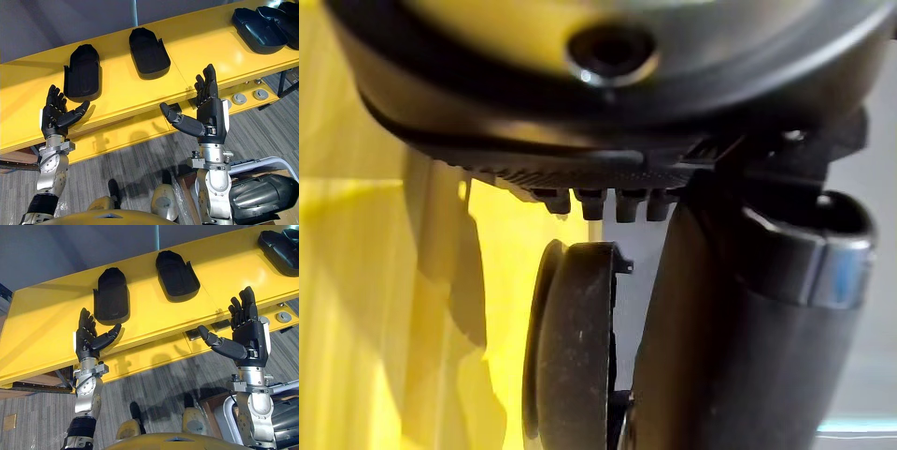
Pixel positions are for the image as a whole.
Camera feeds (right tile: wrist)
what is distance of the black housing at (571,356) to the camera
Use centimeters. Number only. 14
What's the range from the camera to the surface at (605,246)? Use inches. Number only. 7
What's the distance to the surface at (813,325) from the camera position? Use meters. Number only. 0.05
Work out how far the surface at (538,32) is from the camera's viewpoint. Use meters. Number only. 0.04
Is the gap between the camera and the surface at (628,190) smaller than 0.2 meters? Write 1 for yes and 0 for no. 1
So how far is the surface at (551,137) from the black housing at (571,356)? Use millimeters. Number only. 123
